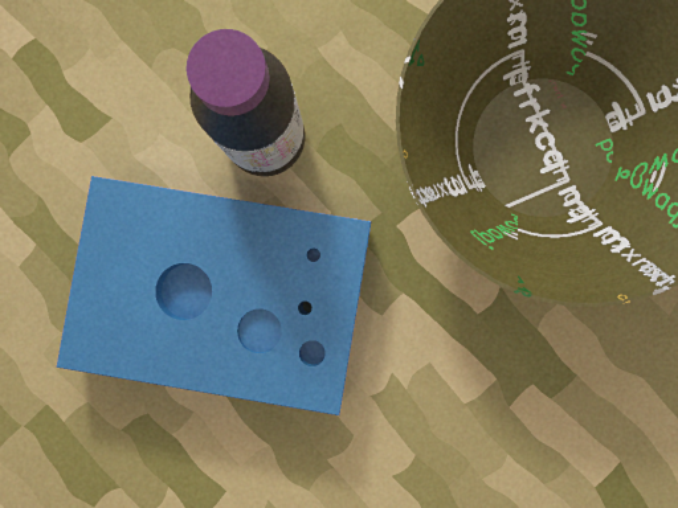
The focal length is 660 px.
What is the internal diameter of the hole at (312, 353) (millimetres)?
13 millimetres
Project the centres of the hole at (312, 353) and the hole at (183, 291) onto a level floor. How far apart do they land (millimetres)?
71 millimetres
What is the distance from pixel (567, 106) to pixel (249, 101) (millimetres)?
192 millimetres
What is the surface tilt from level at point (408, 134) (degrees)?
55 deg
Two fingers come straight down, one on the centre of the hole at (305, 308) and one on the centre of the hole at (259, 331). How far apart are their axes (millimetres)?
25 millimetres
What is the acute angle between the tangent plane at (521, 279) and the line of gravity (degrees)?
35 deg
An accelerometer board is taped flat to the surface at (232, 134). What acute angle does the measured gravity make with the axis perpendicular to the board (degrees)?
68 deg
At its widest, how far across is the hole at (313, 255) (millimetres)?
7 millimetres
